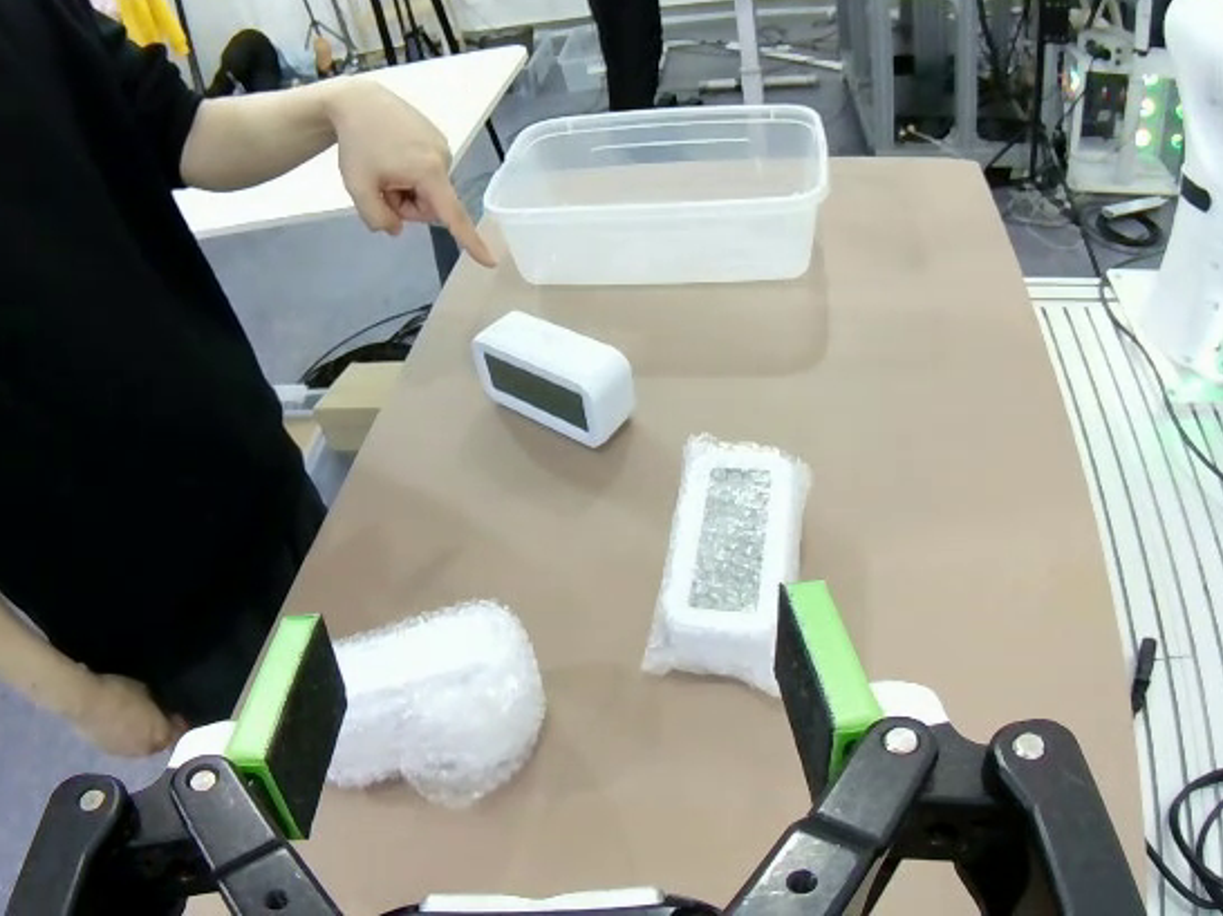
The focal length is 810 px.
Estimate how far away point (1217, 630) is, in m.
0.503
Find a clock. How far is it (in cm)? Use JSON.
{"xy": [549, 372], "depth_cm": 61.8}
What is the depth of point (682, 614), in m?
0.456
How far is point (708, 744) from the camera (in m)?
0.445
